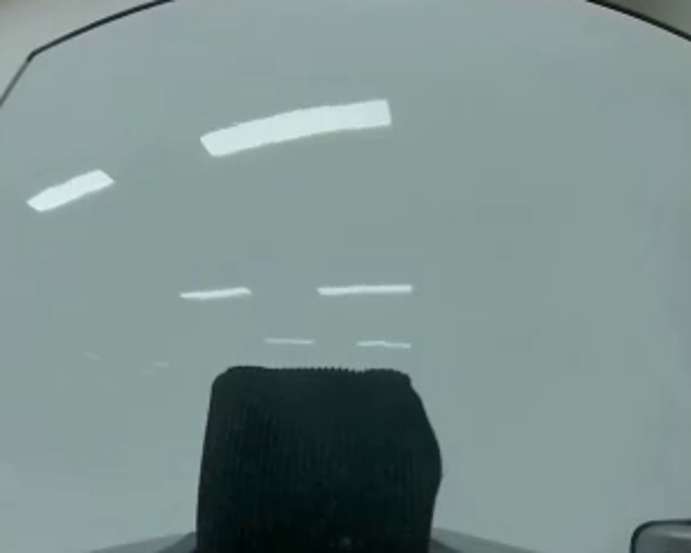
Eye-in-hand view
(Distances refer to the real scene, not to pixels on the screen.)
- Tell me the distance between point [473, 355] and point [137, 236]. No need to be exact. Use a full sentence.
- A string stretched from point [473, 355] to point [137, 236] would measure 27 centimeters.
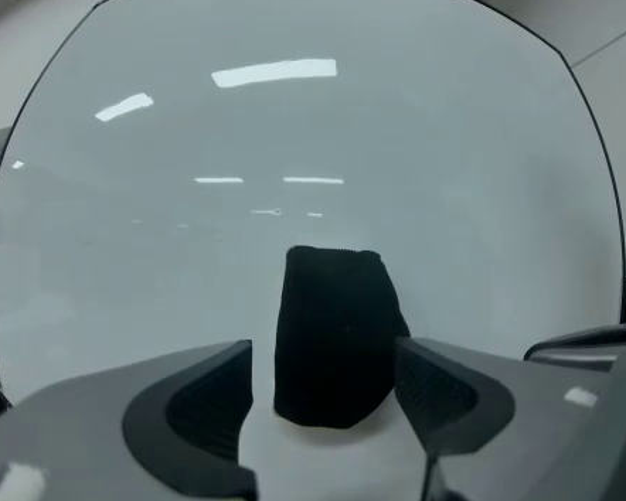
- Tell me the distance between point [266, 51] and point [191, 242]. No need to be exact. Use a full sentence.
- A string stretched from point [266, 51] to point [191, 242] would measure 20 centimeters.
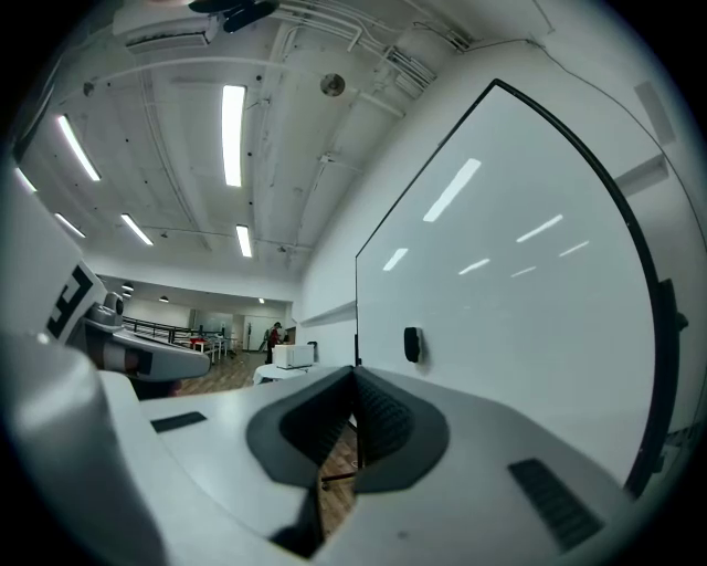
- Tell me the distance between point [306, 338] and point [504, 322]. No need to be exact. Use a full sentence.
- A string stretched from point [306, 338] to point [504, 322] would measure 405 centimeters.
